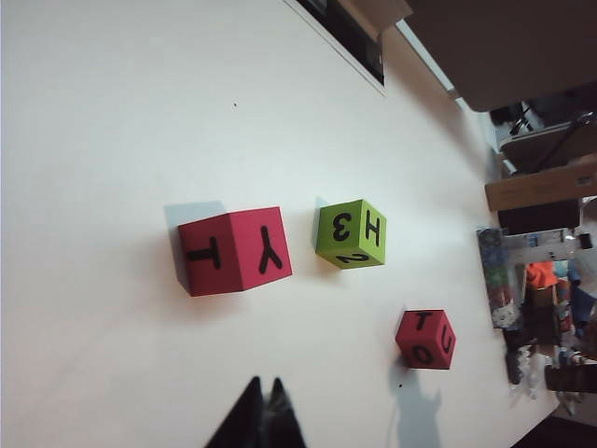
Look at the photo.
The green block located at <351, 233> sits 306 millimetres from the gripper's fingertips.
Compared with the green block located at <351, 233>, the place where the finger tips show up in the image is lower.
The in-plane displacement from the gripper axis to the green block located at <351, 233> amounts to 48 millimetres right and 119 millimetres down.
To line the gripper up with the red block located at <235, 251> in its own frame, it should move 36 millimetres left and 61 millimetres down.
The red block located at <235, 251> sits 170 millimetres from the gripper's fingertips.
